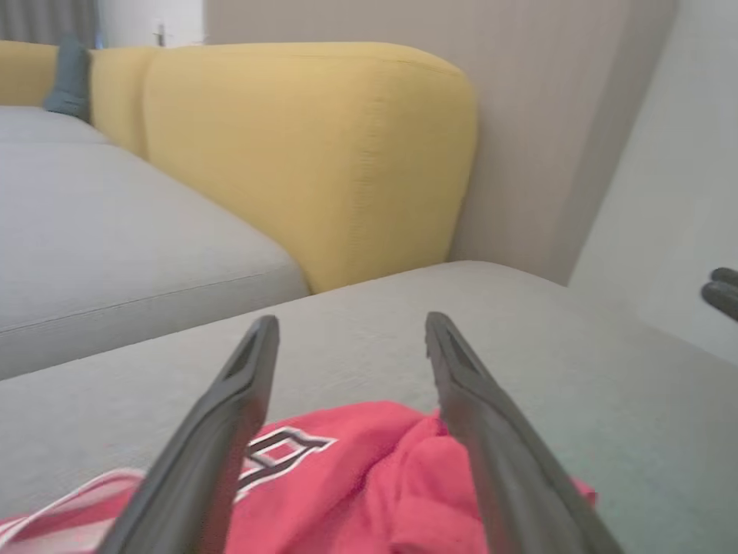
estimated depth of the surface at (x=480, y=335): 405 millimeters
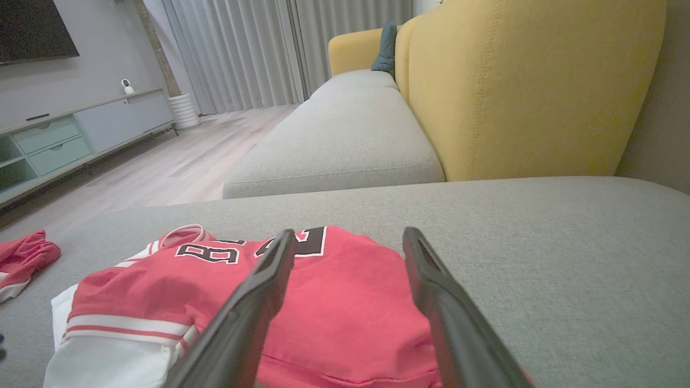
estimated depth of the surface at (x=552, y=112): 442 millimeters
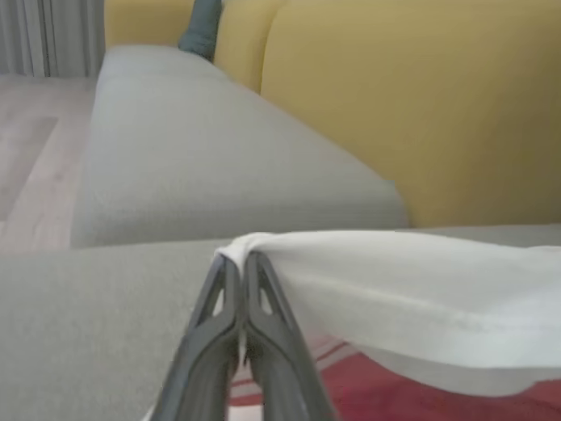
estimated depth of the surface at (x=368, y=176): 760 millimeters
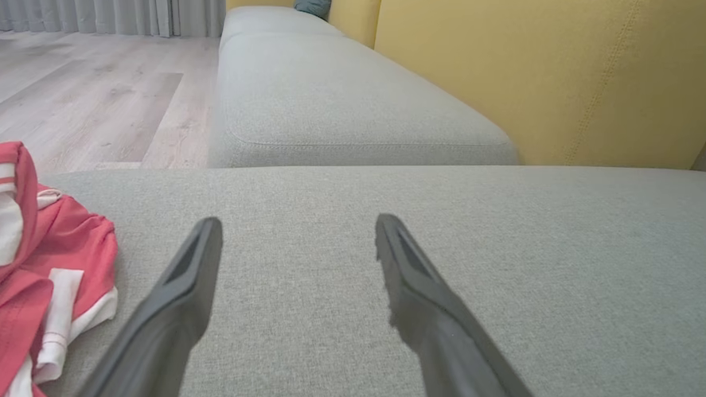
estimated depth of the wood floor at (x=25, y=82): 1750 millimeters
